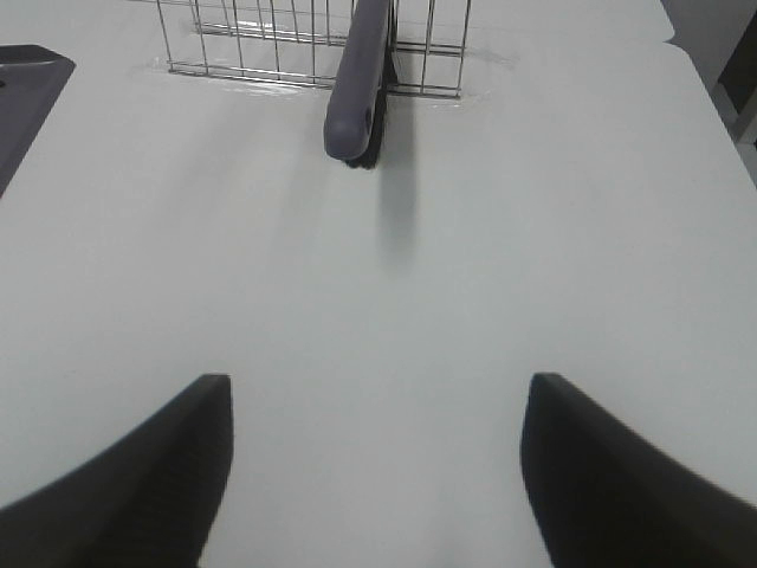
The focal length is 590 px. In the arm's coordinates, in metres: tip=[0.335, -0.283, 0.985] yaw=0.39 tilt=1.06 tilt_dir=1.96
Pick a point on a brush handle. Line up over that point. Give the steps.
Brush handle: pixel (348, 124)
Spot straight below the gripper: below the picture
Error right in the picture ≈ -0.013 m
Error up in the picture ≈ 0.228 m
Picture right, in the arm's axes = (cos(yaw), sin(yaw)) = (cos(0.39), sin(0.39)) = (0.925, 0.380)
Picture up, in the arm's axes = (-sin(yaw), cos(yaw)) = (-0.380, 0.925)
Move = error right × picture right + error up × picture up = -0.013 × (0.925, 0.380) + 0.228 × (-0.380, 0.925) = (-0.099, 0.206) m
New position = tip + move = (0.335, -0.283) + (-0.099, 0.206) = (0.236, -0.077) m
Length of the move = √((-0.099)² + 0.206²) = 0.229 m
Lined up to begin with (within 0.02 m)? 0.229 ≥ 0.02, so no
